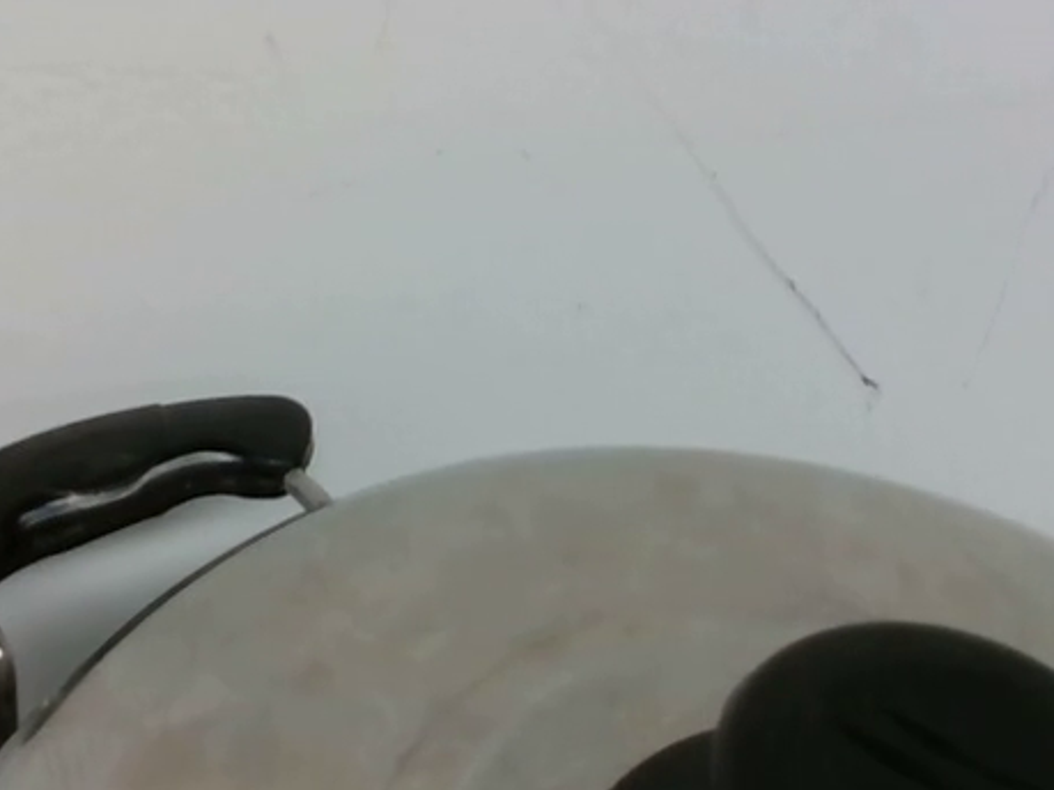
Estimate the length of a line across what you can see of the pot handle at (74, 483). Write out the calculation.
Real size ≈ 2.0 cm
Edges: (55, 430), (94, 538)
Size in pixels = sqrt((94 - 55)^2 + (538 - 430)^2) = 115 px
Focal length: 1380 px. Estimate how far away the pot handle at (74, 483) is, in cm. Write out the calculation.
Distance = focal length * real size / size in pixels = 1380 * 2.0 / 115 = 24.0 cm
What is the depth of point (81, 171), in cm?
23.4
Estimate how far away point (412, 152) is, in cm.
25.7
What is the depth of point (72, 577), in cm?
25.7
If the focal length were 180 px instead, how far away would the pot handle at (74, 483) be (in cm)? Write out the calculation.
Distance = focal length * real size / size in pixels = 180 * 2.0 / 115 = 3.1 cm
